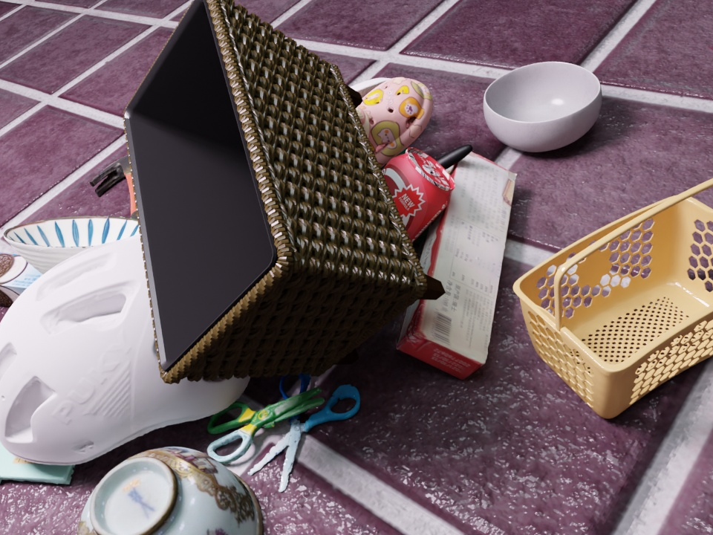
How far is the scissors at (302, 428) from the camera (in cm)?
65.0
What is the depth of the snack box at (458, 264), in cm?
70.5
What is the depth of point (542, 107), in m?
0.804
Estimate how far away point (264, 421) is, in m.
0.636
